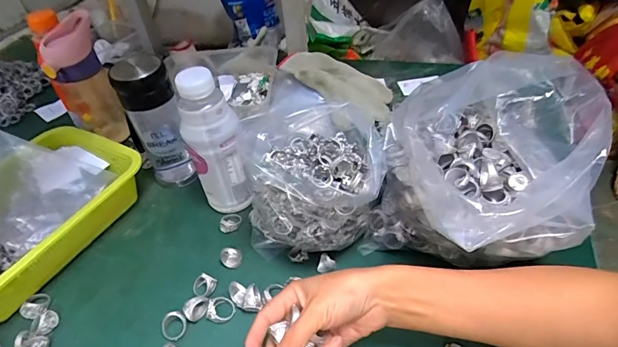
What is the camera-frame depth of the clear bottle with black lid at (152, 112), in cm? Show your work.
Opposite edges: (127, 57), (188, 184)
Physical size across the line of sight ≈ 19.2 cm
Size in the image = √((188 - 127)² + (184 - 57)²) = 141 px
Focal length ≈ 400 px
Depth = focal length · physical size / size in the image = 400 · 19.2 / 141 = 54.5 cm
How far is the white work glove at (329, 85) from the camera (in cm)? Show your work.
Opposite edges: (282, 61), (389, 115)
Physical size across the line of sight ≈ 20.1 cm
Size in the image = √((389 - 282)² + (115 - 61)²) = 120 px
Depth = focal length · physical size / size in the image = 400 · 20.1 / 120 = 67.0 cm
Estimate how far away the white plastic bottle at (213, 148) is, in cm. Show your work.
Opposite edges: (186, 68), (243, 210)
Physical size across the line of sight ≈ 18.3 cm
Size in the image = √((243 - 186)² + (210 - 68)²) = 153 px
Depth = focal length · physical size / size in the image = 400 · 18.3 / 153 = 47.8 cm
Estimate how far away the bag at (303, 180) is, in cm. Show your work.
Opposite edges: (318, 103), (317, 252)
Physical size across the line of sight ≈ 17.0 cm
Size in the image = √((318 - 317)² + (252 - 103)²) = 149 px
Depth = focal length · physical size / size in the image = 400 · 17.0 / 149 = 45.6 cm
